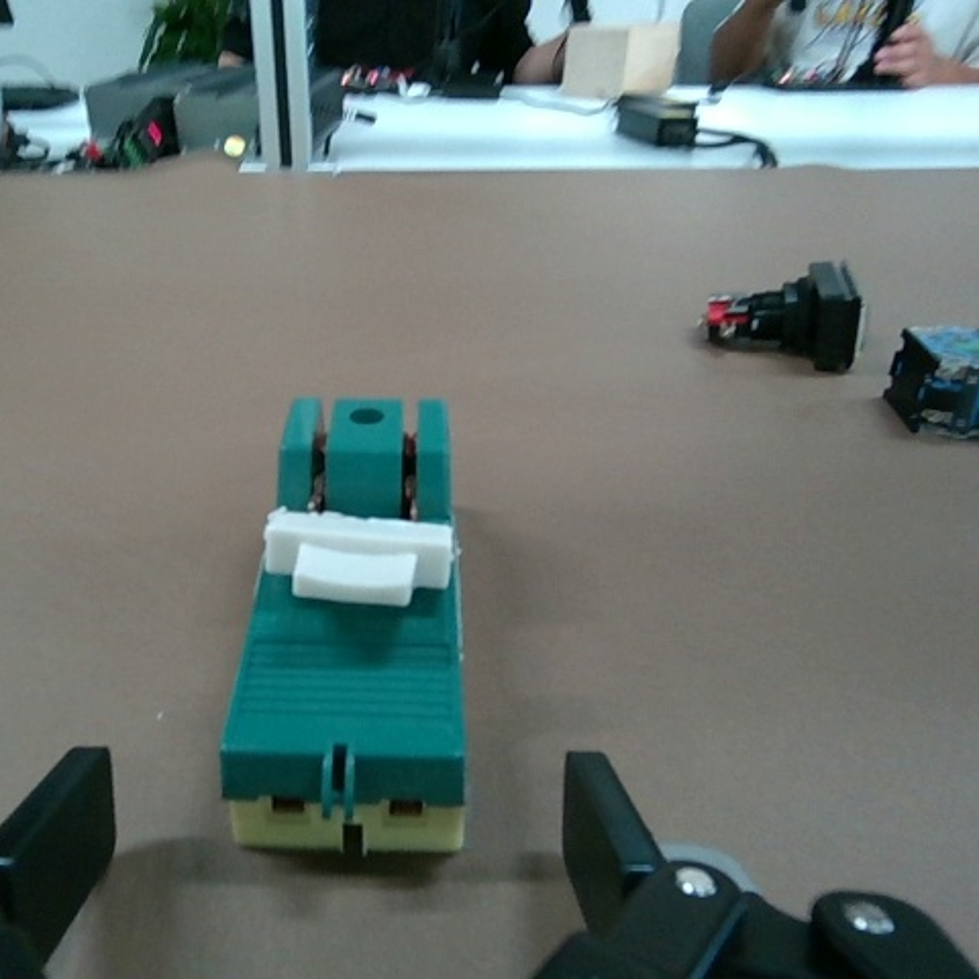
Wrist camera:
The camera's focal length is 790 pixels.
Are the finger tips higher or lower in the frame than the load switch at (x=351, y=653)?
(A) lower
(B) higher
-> (A) lower
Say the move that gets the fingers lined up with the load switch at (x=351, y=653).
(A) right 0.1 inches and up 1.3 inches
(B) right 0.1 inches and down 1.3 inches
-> (A) right 0.1 inches and up 1.3 inches
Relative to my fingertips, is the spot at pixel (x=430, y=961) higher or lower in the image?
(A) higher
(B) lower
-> (B) lower
